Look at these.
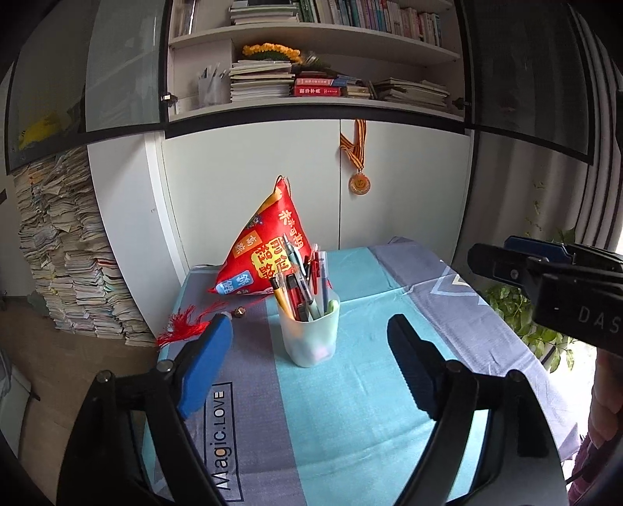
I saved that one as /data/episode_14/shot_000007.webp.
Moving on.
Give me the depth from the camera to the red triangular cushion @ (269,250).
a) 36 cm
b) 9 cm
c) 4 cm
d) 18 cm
a
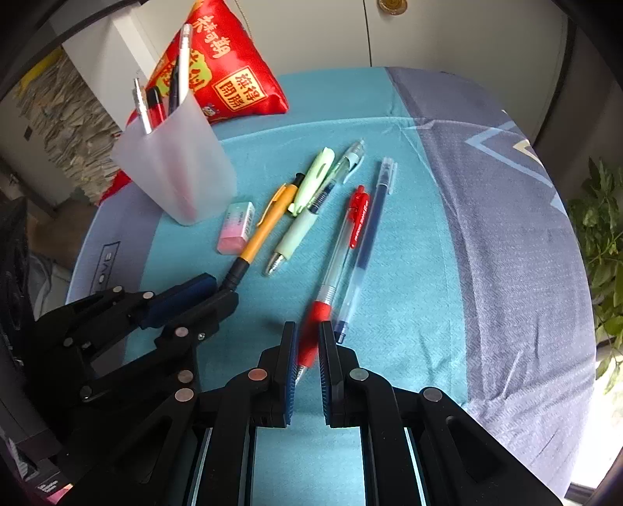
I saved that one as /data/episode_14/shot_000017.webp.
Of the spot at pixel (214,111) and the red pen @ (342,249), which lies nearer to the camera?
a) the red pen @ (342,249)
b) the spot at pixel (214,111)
a
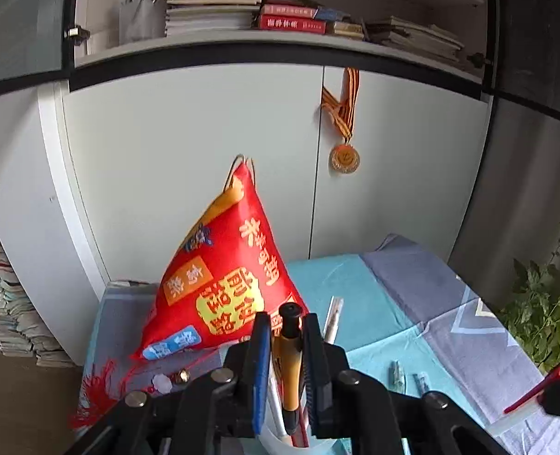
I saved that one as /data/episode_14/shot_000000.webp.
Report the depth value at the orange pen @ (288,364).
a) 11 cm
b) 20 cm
a
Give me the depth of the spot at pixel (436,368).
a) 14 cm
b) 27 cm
b
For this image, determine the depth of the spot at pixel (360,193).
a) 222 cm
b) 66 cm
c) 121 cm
b
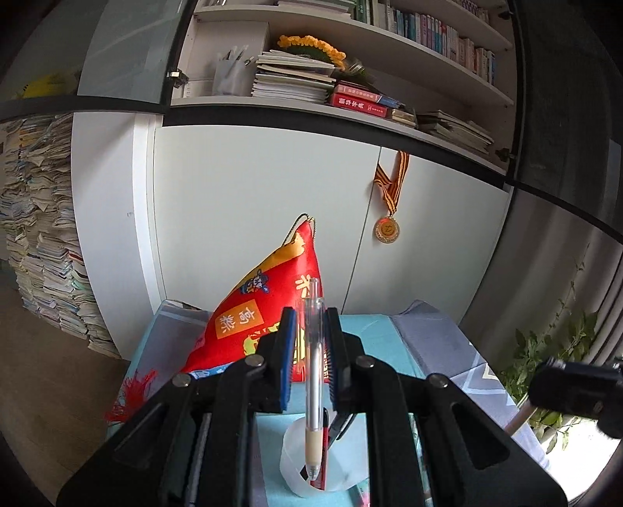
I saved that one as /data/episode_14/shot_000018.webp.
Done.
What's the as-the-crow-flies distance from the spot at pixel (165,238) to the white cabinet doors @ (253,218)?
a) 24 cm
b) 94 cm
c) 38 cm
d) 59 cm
a
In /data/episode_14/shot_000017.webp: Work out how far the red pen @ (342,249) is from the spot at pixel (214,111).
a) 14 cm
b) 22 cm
b
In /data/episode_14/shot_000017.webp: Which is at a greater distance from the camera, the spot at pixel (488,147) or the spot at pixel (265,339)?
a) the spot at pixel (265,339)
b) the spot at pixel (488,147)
b
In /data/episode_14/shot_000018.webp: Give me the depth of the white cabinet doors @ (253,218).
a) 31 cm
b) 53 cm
b
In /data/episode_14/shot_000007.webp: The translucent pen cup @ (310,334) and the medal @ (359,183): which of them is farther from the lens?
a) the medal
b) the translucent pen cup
a
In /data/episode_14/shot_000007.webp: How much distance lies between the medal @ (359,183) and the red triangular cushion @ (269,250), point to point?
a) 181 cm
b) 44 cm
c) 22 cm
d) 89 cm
b
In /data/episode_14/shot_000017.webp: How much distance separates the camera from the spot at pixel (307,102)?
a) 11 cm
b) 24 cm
b
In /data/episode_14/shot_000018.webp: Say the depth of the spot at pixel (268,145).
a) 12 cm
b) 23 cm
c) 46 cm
c
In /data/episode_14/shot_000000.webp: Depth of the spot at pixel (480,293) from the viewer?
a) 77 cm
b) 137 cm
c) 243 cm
a
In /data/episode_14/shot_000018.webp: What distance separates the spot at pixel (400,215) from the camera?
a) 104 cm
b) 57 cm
b
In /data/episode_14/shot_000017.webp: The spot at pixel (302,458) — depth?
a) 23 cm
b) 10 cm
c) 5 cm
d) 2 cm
b
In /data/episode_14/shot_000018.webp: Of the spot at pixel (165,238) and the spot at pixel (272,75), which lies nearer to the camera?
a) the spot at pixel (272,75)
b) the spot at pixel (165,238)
a
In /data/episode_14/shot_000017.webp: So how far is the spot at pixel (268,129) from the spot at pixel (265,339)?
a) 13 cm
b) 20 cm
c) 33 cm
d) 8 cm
b
